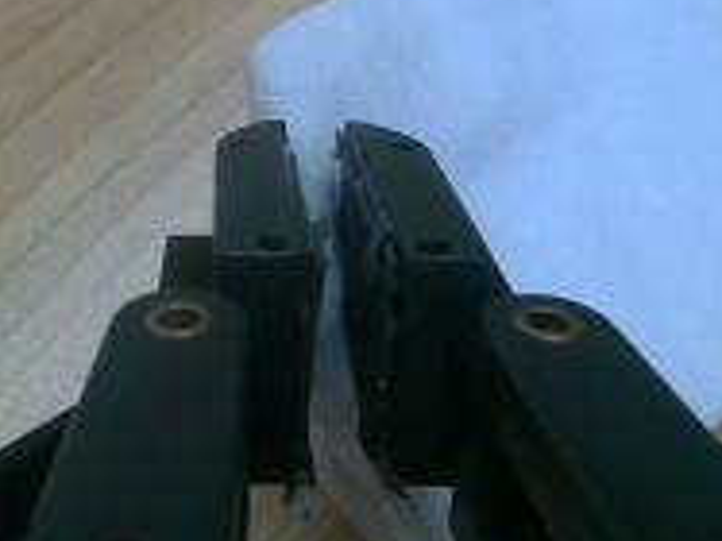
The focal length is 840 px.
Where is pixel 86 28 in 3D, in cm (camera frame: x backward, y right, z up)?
(-15.0, -5.2, 4.5)

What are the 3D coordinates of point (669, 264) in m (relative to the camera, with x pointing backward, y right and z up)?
(-0.137, 0.047, 0.001)

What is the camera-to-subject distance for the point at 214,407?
0.212 ft

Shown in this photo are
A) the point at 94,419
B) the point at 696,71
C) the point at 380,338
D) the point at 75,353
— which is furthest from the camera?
the point at 696,71

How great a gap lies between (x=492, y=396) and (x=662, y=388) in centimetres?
1.3

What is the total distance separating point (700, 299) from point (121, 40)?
0.11 m

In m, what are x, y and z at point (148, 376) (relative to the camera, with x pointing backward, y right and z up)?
(-0.067, -0.017, -0.009)

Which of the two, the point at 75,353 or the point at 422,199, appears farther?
the point at 75,353

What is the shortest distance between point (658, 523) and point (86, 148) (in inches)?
4.51

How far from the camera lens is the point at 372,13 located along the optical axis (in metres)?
0.13

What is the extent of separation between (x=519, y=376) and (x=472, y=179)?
0.07 metres

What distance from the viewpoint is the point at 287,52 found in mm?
116

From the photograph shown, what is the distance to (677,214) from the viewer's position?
5.54 inches

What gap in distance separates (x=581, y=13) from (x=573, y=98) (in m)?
0.02

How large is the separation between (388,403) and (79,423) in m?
0.03

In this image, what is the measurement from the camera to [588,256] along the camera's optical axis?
0.13m

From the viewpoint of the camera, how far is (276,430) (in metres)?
0.08

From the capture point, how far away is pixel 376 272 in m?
0.09

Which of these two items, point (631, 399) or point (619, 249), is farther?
point (619, 249)

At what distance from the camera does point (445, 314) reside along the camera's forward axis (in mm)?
82

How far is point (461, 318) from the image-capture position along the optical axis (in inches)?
3.22

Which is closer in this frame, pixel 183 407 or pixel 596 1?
pixel 183 407

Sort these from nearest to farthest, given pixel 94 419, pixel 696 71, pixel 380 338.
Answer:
pixel 94 419 → pixel 380 338 → pixel 696 71
